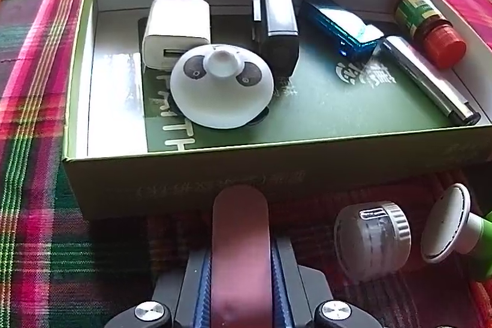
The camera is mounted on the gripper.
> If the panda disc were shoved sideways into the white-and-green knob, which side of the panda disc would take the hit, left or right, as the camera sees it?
Right
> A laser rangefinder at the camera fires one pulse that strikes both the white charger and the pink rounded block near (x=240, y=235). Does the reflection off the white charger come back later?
Yes
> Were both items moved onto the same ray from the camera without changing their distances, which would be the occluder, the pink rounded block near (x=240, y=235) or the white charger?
The pink rounded block
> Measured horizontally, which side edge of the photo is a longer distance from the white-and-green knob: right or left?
Left
